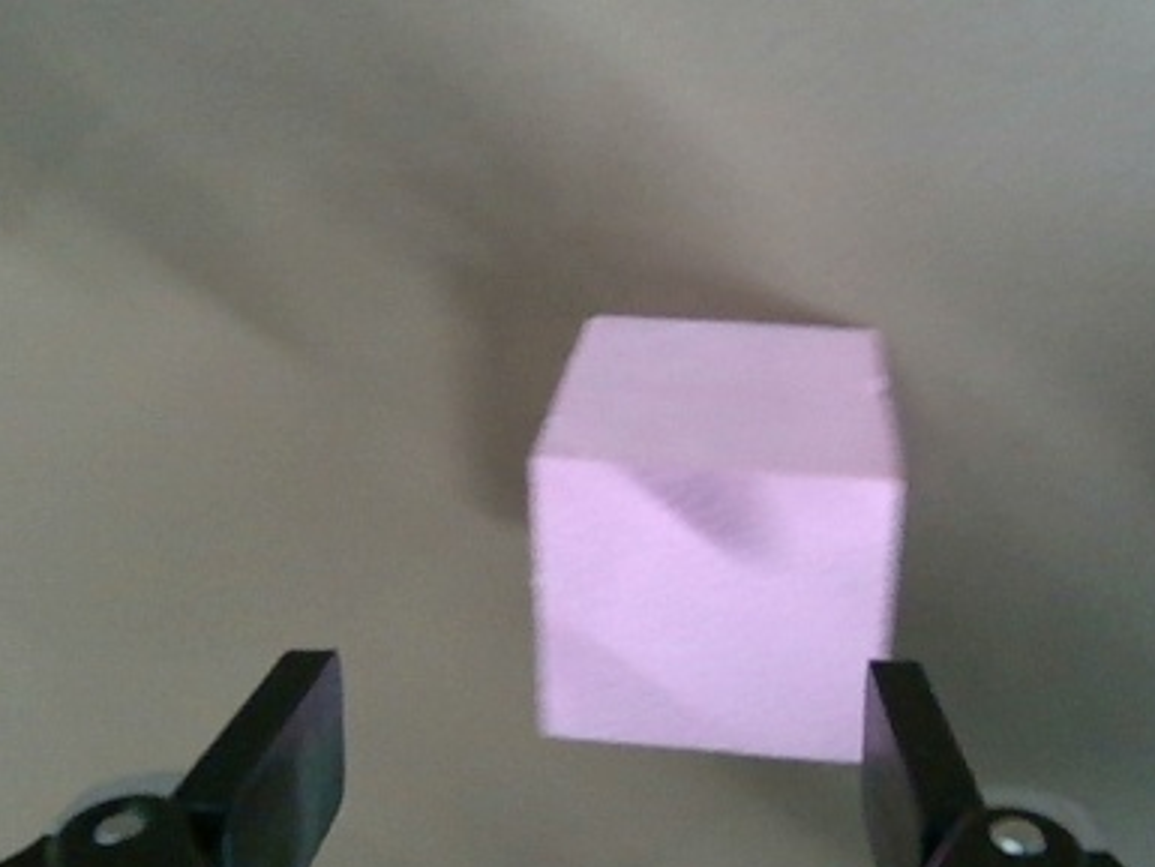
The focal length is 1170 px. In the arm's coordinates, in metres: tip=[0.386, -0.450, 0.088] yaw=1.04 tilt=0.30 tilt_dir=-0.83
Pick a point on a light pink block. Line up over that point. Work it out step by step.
Light pink block: pixel (715, 463)
Spot straight below the gripper: (632, 589)
Gap right in the picture ≈ 0.014 m
Gap up in the picture ≈ 0.023 m
Picture right, in the arm's axes = (cos(yaw), sin(yaw)) = (cos(1.04), sin(1.04)) = (0.506, 0.862)
Picture up, in the arm's axes = (-sin(yaw), cos(yaw)) = (-0.862, 0.506)
Move = gap right · picture right + gap up · picture up = 0.014 · (0.506, 0.862) + 0.023 · (-0.862, 0.506) = (-0.013, 0.024) m
Goal = tip + move = (0.386, -0.450) + (-0.013, 0.024) = (0.373, -0.426) m
Distance to move = √((-0.013)² + 0.024²) = 0.027 m
Lined up before moving (within 0.02 m)? 0.027 ≥ 0.02, so no
